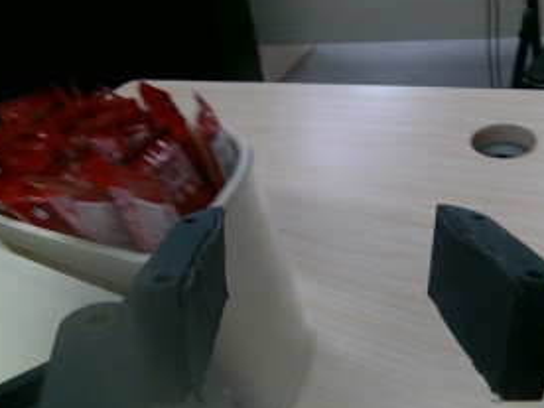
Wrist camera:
Operator: How far from the camera would you say the container wall at pixel 265,300 is, in m?
Robot: The container wall at pixel 265,300 lies at roughly 0.185 meters from the camera.
Operator: distance the spot at 371,235 and the container wall at pixel 265,300
In m, please.
Robot: In the real scene, the spot at 371,235 and the container wall at pixel 265,300 are separated by 0.141 meters, point to point.
Operator: What's the distance from my viewpoint to the spot at 405,46, in m?
Robot: The distance between the lens and the spot at 405,46 is 2.051 meters.
Operator: Any idea how far the spot at 288,77 is from the spot at 332,48, in m?
Robot: A straight line from the spot at 288,77 to the spot at 332,48 would be 0.328 meters long.
Operator: What depth would a depth sensor at the camera report for the spot at 371,235, in m?
Robot: The distance between the lens and the spot at 371,235 is 0.304 meters.
Operator: The spot at 332,48 — depth, in m?
Robot: Seen from the camera, the spot at 332,48 lies at a depth of 2.275 meters.
